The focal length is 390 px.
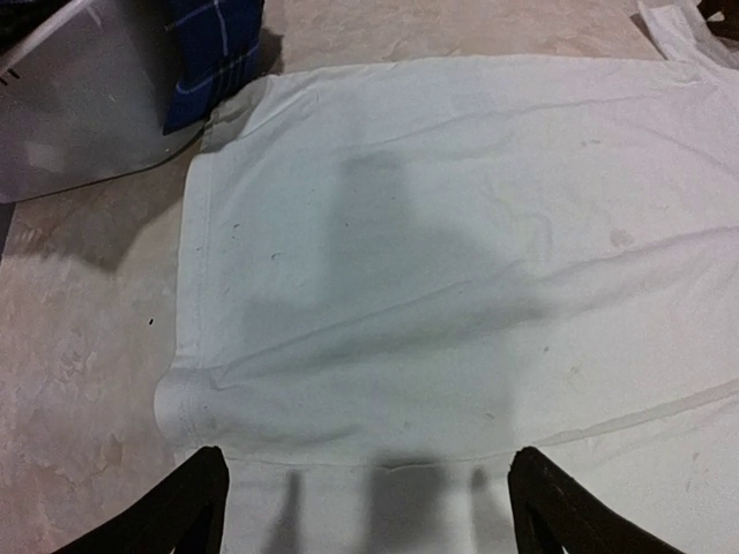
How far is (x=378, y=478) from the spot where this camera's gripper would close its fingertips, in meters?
0.091

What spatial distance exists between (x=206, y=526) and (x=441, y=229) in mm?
181

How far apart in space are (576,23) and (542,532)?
1.239 ft

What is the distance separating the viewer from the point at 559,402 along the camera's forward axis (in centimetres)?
17.1

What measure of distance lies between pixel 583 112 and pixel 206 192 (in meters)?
0.267

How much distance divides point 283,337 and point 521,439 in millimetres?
132

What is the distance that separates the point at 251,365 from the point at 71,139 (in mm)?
190

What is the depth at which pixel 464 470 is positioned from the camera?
0.547 feet

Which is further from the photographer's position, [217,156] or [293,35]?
[293,35]

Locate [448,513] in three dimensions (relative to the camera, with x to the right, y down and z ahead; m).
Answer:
(0.039, 0.115, 0.160)

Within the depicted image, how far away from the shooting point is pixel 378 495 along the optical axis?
0.168m

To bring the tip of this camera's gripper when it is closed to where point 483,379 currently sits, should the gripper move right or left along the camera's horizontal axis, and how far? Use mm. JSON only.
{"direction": "right", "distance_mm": 57}

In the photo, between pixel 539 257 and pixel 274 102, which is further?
pixel 274 102

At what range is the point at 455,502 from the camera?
6.36 inches

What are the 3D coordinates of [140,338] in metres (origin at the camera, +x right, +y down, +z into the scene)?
(-0.141, 0.042, 0.215)

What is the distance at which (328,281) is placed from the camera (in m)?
0.212

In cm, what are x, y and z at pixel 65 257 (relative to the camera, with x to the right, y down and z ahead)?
(-23.8, -1.1, 24.8)

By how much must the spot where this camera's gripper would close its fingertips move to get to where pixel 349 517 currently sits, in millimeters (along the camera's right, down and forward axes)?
(-9, 67, 73)

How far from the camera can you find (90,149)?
214 mm

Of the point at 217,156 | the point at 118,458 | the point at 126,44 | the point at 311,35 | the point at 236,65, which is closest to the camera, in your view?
the point at 126,44

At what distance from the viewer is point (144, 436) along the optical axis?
19.2 cm

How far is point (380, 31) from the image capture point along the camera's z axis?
0.287m

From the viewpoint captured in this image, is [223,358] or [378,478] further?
[223,358]

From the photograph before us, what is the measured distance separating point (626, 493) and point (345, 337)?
0.557 feet

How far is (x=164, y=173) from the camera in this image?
0.851 feet

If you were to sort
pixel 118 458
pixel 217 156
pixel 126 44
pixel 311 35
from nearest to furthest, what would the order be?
pixel 126 44 < pixel 118 458 < pixel 217 156 < pixel 311 35

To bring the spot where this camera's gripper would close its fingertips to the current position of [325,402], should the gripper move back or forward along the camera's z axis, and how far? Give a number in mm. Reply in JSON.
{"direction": "forward", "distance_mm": 96}
